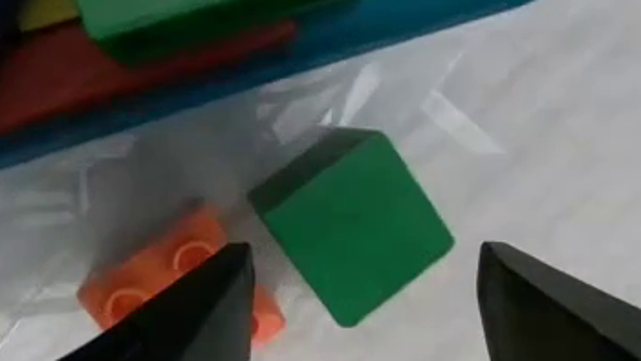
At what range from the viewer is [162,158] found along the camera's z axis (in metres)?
0.148

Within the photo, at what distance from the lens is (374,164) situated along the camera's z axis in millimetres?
128

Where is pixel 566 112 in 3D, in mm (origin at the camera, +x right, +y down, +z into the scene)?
(72, -20, 177)

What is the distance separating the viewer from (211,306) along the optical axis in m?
0.078

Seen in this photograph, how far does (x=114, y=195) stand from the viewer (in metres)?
0.146

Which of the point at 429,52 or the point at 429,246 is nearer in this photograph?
the point at 429,246

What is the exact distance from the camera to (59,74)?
10.8 centimetres

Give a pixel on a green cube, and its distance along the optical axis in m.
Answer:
(352, 228), 0.128 m

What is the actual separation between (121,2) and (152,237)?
7.6cm

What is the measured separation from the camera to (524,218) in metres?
0.176

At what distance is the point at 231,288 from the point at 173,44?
4.4cm

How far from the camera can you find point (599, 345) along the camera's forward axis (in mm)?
70

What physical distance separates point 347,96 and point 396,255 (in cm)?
5.0

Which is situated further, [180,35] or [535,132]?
[535,132]

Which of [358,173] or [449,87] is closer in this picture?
[358,173]

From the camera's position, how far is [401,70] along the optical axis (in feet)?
0.537

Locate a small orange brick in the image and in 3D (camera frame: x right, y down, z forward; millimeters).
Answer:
(162, 261), at (-36, 18, 133)

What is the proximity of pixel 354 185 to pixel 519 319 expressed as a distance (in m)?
0.048

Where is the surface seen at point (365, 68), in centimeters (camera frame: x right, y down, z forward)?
(1.2, -3.0, 16.1)
